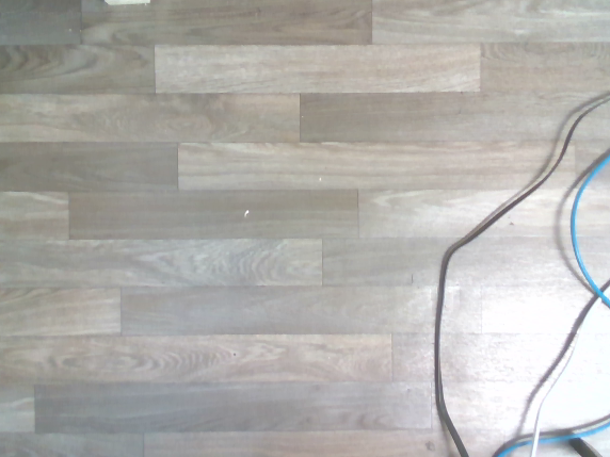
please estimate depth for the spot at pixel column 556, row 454 Around 35.0 in.
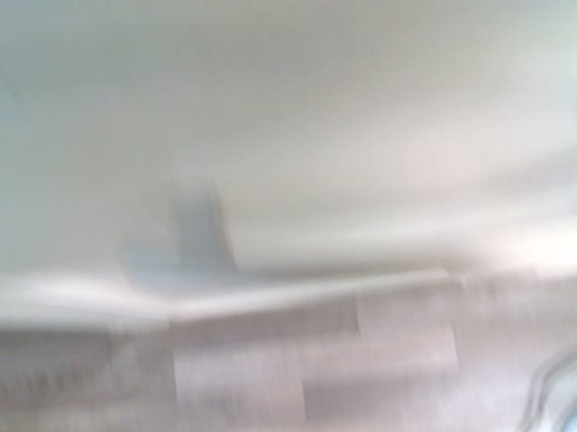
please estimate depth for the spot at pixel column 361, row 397 Around 33.1 in.
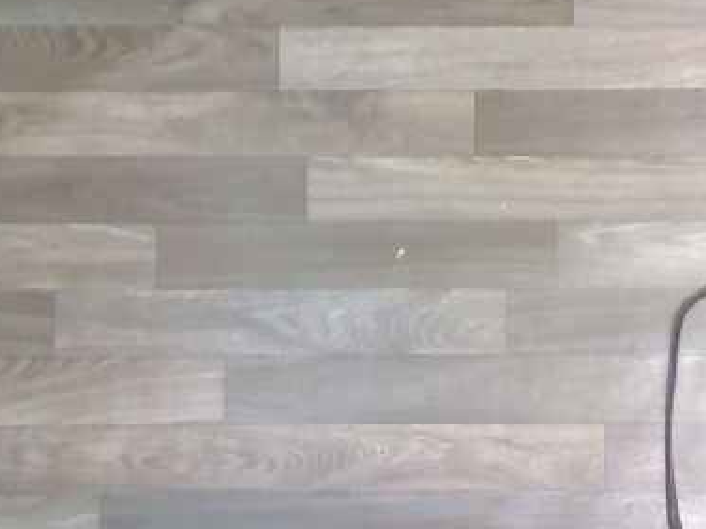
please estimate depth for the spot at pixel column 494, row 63 Around 43.8 in.
